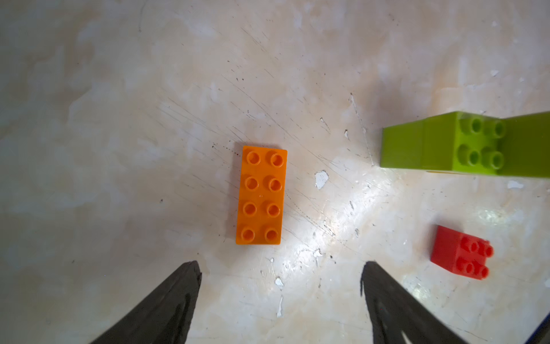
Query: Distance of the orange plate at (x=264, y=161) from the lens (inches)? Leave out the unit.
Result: 5.2
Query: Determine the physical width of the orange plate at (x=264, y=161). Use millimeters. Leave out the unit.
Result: 31
